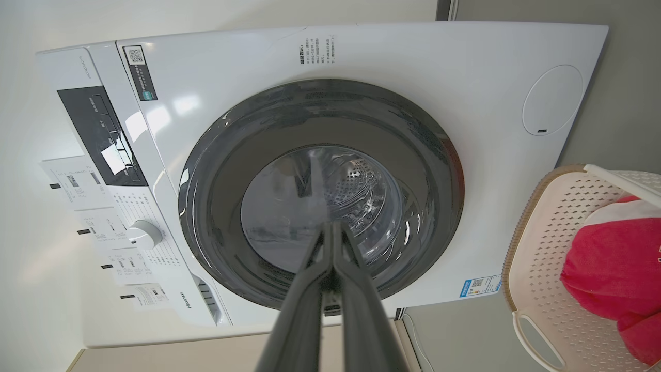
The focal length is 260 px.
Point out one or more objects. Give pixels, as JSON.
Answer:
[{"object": "basket", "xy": [547, 243]}]

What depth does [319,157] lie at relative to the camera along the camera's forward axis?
0.40 meters
